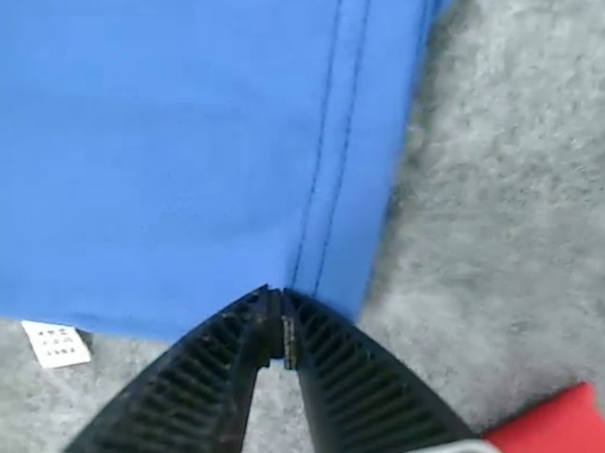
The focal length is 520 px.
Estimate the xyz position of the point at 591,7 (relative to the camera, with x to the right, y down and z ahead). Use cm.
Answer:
(6.7, -5.1, 11.9)

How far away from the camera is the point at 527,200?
0.14 meters

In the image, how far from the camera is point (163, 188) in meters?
0.13

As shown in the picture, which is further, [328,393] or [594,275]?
[594,275]

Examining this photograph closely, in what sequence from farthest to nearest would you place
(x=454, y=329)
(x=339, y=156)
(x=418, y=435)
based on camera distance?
(x=454, y=329) → (x=339, y=156) → (x=418, y=435)

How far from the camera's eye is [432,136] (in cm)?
13.0

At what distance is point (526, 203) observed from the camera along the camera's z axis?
0.444 ft

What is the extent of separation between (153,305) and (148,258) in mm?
13

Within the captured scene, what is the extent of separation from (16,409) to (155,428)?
0.328 feet

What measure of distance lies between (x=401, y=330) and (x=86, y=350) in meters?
0.09

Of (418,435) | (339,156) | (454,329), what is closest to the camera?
(418,435)

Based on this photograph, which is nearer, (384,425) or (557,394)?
(384,425)

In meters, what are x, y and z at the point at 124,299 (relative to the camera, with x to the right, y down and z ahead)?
(-0.048, 0.020, 0.140)

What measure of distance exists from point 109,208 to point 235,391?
0.203 feet

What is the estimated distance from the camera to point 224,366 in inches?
3.99

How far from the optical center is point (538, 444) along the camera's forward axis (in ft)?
0.51

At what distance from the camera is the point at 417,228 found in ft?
0.46

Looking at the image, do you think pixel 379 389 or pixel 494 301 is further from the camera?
pixel 494 301

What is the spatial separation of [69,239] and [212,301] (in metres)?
0.04

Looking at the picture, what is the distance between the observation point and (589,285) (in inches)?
5.64

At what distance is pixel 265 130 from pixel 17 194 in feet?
0.21

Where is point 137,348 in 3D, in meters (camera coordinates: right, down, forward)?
(-0.049, 0.036, 0.154)

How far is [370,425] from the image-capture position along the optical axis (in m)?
0.09
